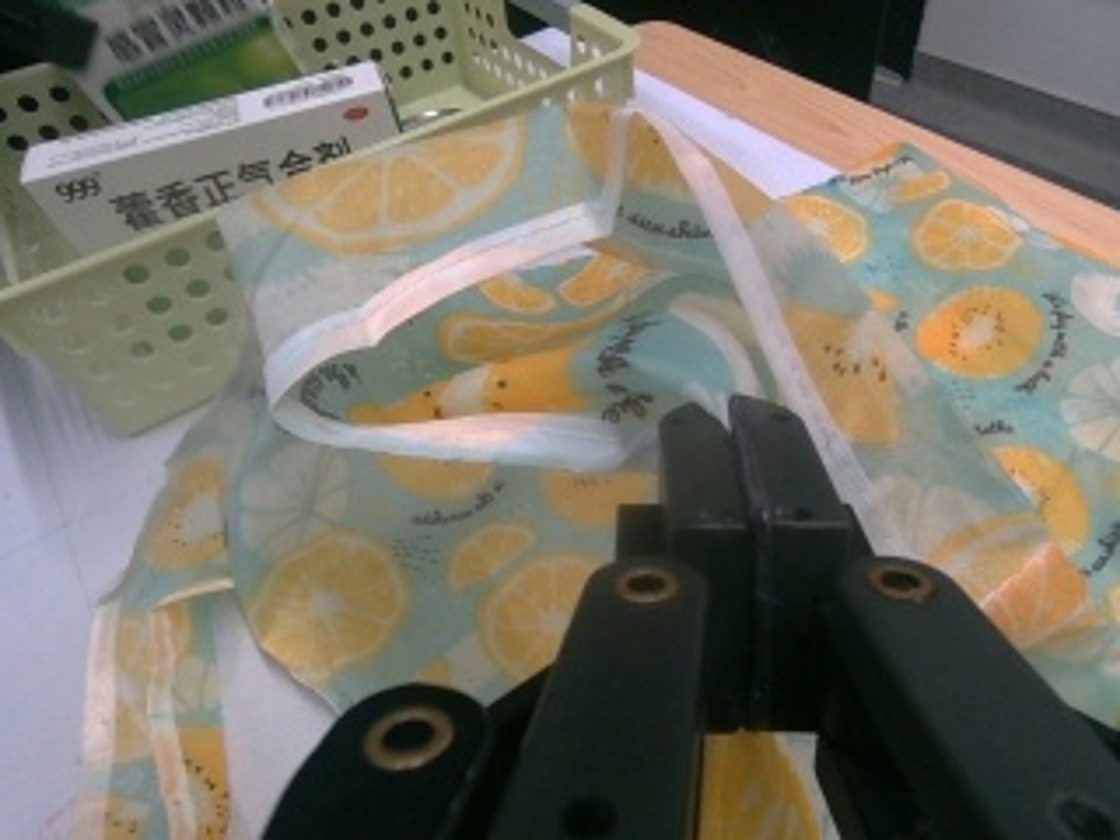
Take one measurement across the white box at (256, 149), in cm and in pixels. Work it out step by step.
Actual size: about 13.7 cm
Opposite edges: (39, 204), (392, 115)
Size in the image = sqrt((392 - 39)^2 + (204 - 115)^2) = 364 px
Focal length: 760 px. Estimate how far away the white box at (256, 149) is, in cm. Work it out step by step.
Distance = focal length * actual size / size in the image = 760 * 13.7 / 364 = 28.6 cm
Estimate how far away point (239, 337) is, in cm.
32.2
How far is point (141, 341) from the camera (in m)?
0.297
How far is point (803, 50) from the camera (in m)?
1.375
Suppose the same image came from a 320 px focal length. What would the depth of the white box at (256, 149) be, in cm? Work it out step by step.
Distance = focal length * actual size / size in the image = 320 * 13.7 / 364 = 12.0 cm
